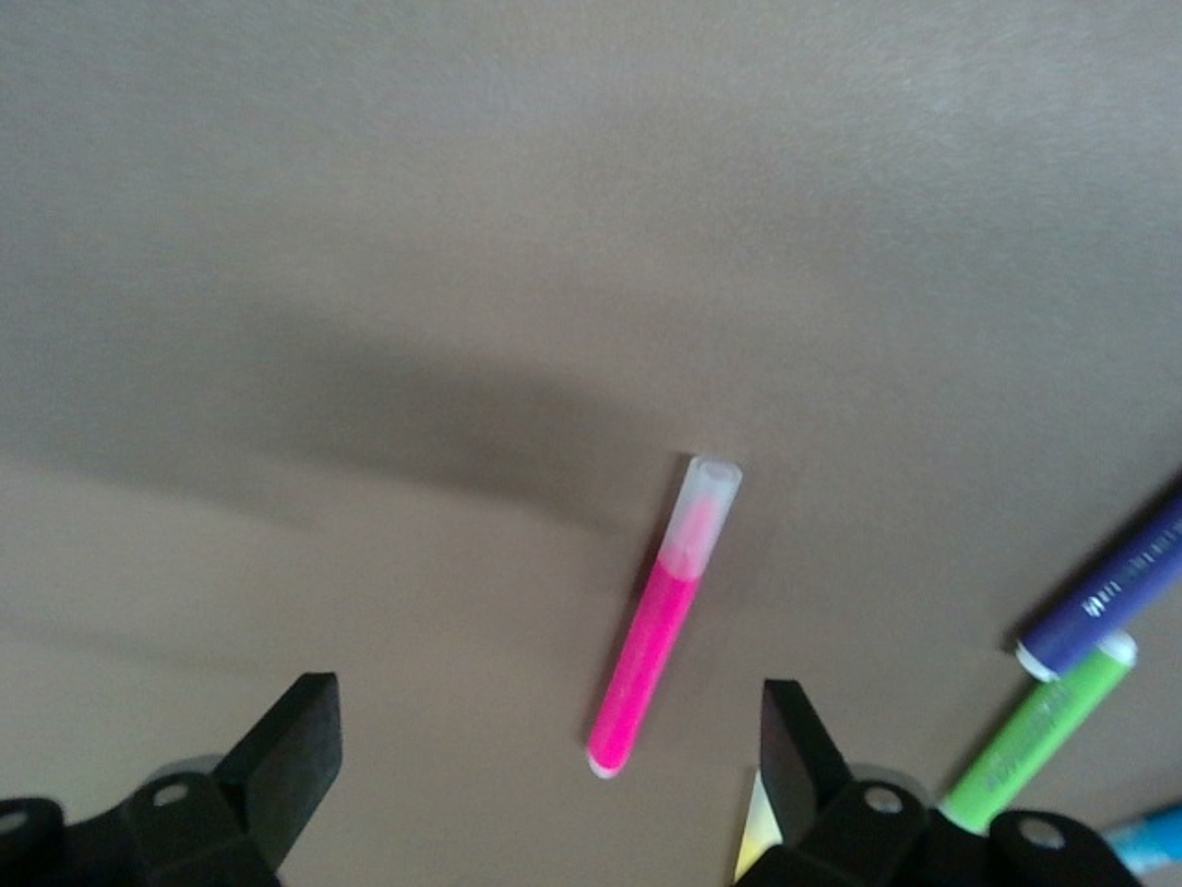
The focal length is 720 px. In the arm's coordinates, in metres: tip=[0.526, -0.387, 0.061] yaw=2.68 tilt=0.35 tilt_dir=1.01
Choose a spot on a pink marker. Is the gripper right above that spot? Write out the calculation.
Pink marker: at (711, 481)
Spot straight below the gripper: (570, 550)
Offset right in the picture ≈ 0.043 m
Offset up in the picture ≈ 0.027 m
Picture right, in the arm's axes = (cos(yaw), sin(yaw)) = (cos(2.68), sin(2.68)) = (-0.895, 0.445)
Picture up, in the arm's axes = (-sin(yaw), cos(yaw)) = (-0.445, -0.895)
Move = offset right · picture right + offset up · picture up = 0.043 · (-0.895, 0.445) + 0.027 · (-0.445, -0.895) = (-0.050, -0.005) m
Goal = tip + move = (0.526, -0.387) + (-0.050, -0.005) = (0.476, -0.392) m
Distance to move = √((-0.050)² + (-0.005)²) = 0.050 m
Lined up (within 0.02 m)? 0.050 ≥ 0.02, so no
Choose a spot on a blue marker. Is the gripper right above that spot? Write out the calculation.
Blue marker: at (1142, 568)
Spot straight below the gripper: (570, 550)
Offset right in the picture ≈ 0.173 m
Offset up in the picture ≈ 0.000 m
Picture right, in the arm's axes = (cos(yaw), sin(yaw)) = (cos(2.68), sin(2.68)) = (-0.895, 0.445)
Picture up, in the arm's axes = (-sin(yaw), cos(yaw)) = (-0.445, -0.895)
Move = offset right · picture right + offset up · picture up = 0.173 · (-0.895, 0.445) + 0.000 · (-0.445, -0.895) = (-0.155, 0.077) m
Goal = tip + move = (0.526, -0.387) + (-0.155, 0.077) = (0.371, -0.310) m
Distance to move = √((-0.155)² + 0.077²) = 0.173 m
Lined up (within 0.02 m)? 0.173 ≥ 0.02, so no
